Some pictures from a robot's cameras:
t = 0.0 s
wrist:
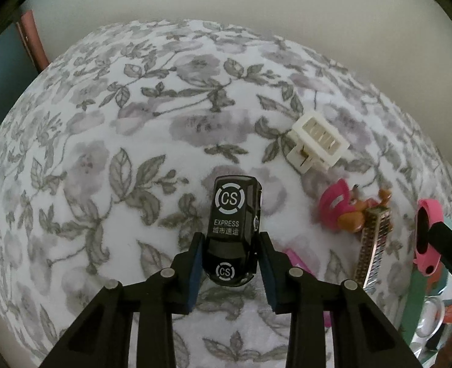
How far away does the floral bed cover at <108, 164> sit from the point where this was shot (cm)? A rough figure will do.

15

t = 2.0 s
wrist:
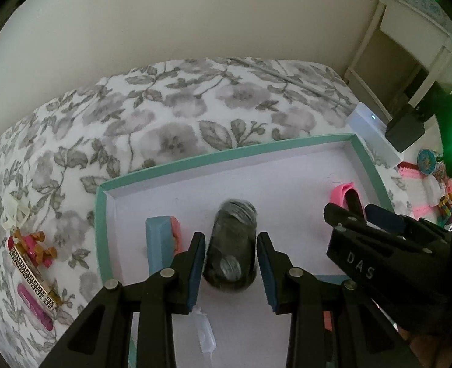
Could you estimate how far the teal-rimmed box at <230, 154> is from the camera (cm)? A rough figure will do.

17

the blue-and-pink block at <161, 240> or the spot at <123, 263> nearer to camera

blue-and-pink block at <161, 240>

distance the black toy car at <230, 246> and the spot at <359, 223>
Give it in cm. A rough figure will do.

8

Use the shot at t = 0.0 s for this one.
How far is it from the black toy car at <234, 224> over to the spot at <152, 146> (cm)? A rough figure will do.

11

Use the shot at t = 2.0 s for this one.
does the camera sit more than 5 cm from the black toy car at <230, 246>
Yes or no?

Yes

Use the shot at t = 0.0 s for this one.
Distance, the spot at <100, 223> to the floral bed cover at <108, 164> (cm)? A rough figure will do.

6

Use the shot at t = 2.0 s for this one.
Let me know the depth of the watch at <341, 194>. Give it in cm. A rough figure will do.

15

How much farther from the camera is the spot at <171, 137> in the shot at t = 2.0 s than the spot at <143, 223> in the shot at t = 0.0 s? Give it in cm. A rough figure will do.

6

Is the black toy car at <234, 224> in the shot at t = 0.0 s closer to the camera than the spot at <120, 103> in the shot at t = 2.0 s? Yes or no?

Yes

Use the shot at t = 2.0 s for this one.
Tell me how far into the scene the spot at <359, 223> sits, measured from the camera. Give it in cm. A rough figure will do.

10

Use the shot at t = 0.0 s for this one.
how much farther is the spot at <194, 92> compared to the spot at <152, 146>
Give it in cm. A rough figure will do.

3

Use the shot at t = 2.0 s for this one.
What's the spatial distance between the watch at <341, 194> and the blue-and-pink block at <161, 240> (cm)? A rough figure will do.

16

